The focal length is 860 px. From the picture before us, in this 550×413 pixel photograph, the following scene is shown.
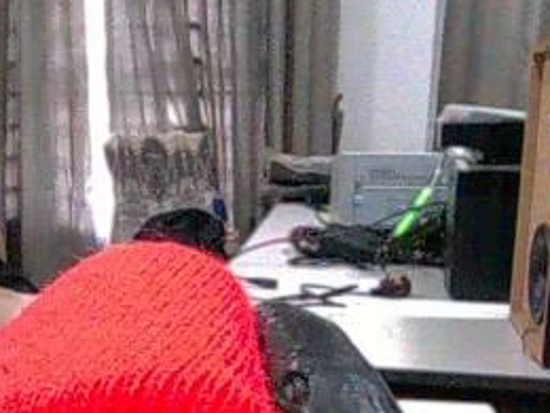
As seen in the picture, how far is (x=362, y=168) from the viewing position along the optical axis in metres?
1.535

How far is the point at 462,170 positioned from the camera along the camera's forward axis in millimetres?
1131

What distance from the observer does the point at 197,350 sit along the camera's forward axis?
0.221ft

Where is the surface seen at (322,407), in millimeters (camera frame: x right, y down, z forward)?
(4, 16, 70)

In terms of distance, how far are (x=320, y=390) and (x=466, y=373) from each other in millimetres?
827

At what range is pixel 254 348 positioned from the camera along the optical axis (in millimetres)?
79

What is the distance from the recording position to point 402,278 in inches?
47.27

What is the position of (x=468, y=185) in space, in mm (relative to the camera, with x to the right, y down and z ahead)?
(238, -25, 1126)

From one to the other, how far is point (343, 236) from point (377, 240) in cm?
5.6

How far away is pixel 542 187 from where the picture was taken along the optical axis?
943mm

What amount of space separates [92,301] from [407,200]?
1.461 metres

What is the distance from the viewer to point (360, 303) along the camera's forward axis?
111.5 cm

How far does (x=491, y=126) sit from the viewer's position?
1.202 meters

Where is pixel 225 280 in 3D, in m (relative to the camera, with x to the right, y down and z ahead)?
(-0.005, 0.007, 0.085)

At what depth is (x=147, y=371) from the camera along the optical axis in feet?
0.205
